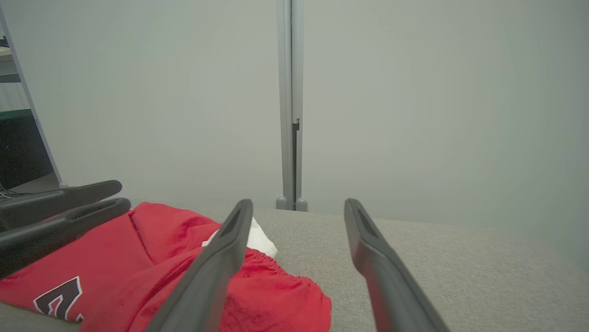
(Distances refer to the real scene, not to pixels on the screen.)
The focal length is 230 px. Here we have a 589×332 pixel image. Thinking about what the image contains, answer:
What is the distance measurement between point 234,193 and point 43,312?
0.605 m

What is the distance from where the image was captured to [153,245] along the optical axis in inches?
9.83

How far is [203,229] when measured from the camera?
278 millimetres

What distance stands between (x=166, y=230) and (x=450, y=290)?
33.3 centimetres

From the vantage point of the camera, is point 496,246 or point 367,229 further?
point 496,246

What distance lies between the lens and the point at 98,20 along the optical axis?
2.166 feet

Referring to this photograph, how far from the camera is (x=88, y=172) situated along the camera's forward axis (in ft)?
2.895

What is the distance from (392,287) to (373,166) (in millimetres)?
662

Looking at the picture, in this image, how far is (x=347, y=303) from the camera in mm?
233

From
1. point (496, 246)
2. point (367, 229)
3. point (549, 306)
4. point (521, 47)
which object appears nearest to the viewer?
point (367, 229)

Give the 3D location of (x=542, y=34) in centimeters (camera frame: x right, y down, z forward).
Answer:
(57.8, -35.1, 49.5)

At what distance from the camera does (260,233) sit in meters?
0.281

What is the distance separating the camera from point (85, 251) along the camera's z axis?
10.23 inches

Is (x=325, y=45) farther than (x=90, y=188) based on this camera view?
Yes

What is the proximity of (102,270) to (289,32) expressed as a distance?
25.45 inches

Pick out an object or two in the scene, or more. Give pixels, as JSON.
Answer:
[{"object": "garment", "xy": [161, 258]}]

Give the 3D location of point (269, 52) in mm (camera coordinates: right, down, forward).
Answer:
(-71, -364, 624)

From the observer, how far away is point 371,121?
64.1 cm
